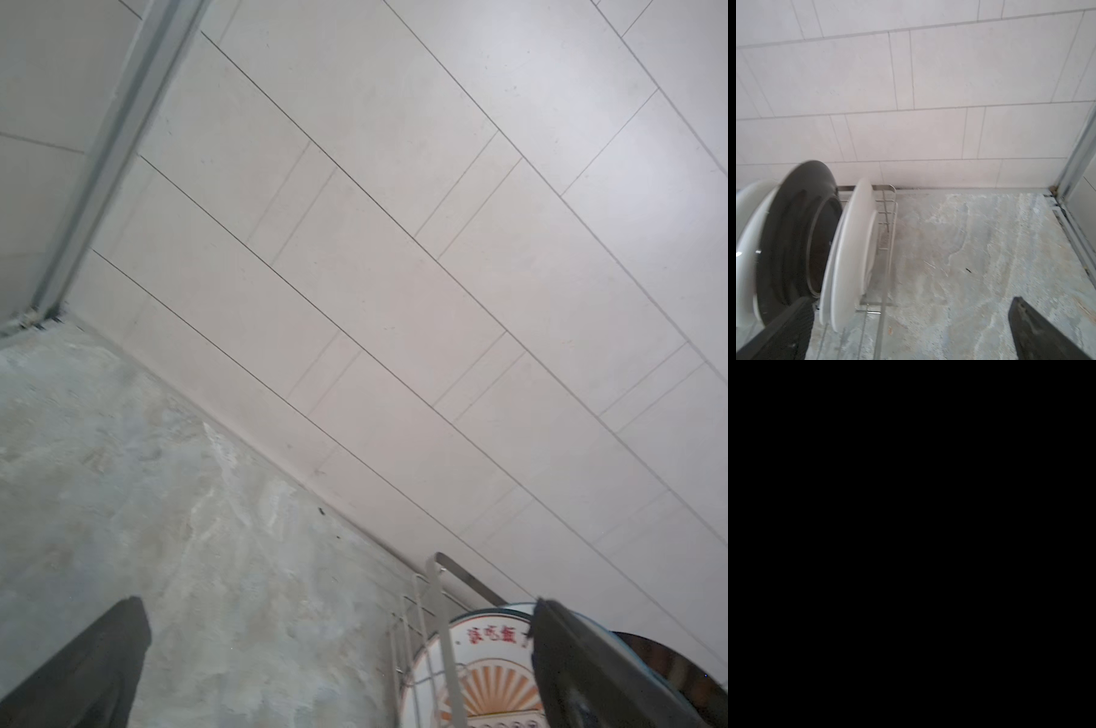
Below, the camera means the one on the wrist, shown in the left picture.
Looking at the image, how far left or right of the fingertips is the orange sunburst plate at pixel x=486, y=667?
15 centimeters right.
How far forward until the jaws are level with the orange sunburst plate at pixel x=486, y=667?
Approximately 17 centimeters.
